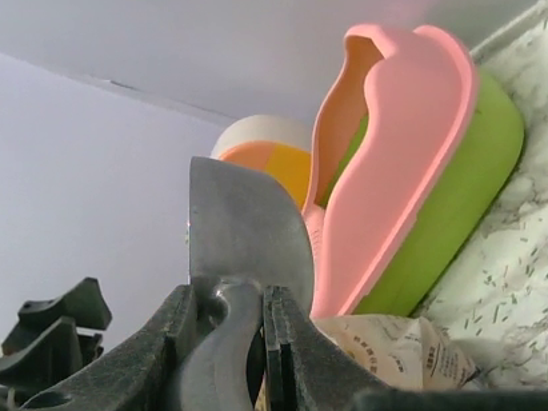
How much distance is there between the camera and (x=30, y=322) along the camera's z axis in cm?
55.1

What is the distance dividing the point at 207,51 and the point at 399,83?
482 millimetres

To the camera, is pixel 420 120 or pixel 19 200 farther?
pixel 19 200

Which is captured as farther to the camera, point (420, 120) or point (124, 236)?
point (124, 236)

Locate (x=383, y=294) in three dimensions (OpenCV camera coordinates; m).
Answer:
(0.111, 0.091, 0.536)

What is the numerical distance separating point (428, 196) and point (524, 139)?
0.113 metres

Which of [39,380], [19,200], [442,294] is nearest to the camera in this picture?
[39,380]

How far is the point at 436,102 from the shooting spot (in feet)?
1.497

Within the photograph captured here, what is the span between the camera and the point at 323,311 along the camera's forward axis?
0.558 meters

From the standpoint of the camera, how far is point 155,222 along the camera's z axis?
1.035 metres

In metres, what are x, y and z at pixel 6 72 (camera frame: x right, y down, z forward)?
(-0.533, -0.264, 1.030)

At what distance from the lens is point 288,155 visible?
777mm

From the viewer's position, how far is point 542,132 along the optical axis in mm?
476

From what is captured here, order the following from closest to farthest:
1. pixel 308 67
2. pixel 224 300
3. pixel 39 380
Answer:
pixel 224 300, pixel 39 380, pixel 308 67

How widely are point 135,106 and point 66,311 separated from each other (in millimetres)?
625

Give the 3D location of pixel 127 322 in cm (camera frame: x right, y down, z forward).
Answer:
(-28.0, 22.3, 98.4)

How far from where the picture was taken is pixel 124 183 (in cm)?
103.7

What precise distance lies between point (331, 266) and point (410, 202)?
103mm

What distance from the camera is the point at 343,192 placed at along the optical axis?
49.5 centimetres

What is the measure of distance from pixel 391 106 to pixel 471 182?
10.2 cm

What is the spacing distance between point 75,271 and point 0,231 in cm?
15.7

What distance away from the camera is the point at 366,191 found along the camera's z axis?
1.604ft

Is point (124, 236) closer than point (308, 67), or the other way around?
point (308, 67)
